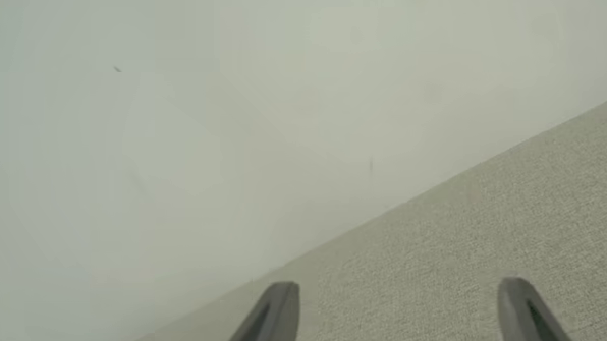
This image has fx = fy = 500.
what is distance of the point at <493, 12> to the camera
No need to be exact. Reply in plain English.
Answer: The depth of the point at <493, 12> is 54 centimetres.
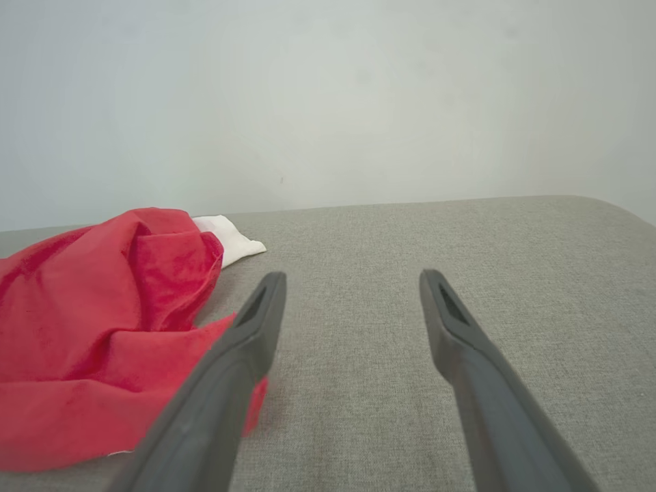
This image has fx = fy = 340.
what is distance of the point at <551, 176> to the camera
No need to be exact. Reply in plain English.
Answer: The depth of the point at <551, 176> is 56 centimetres.
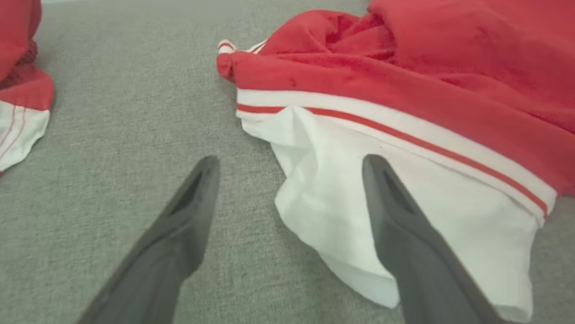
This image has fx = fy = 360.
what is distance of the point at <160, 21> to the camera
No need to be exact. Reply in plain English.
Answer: The depth of the point at <160, 21> is 30 centimetres.
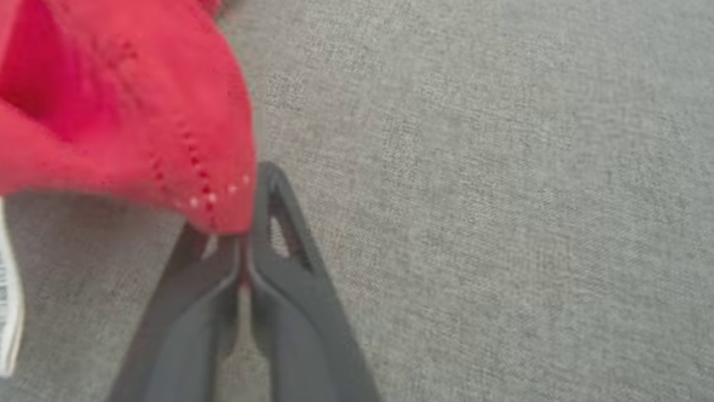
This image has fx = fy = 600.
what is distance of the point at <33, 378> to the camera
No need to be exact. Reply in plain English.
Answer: The depth of the point at <33, 378> is 13 centimetres.
